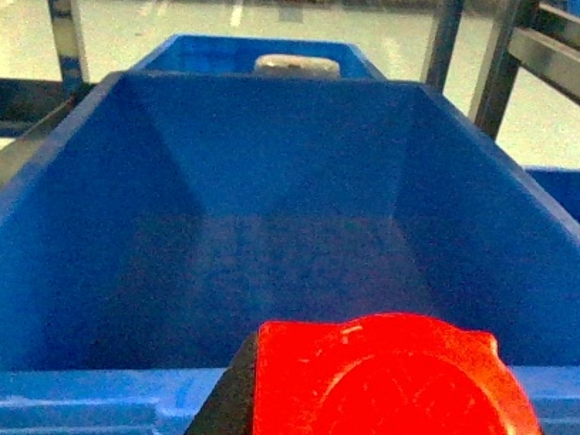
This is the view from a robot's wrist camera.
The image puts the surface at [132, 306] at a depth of 53 centimetres.
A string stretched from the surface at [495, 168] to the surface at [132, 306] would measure 34 centimetres.
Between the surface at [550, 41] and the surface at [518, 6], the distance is 12 centimetres.
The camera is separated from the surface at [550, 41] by 86 centimetres.
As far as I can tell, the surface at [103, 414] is 20 centimetres from the camera.
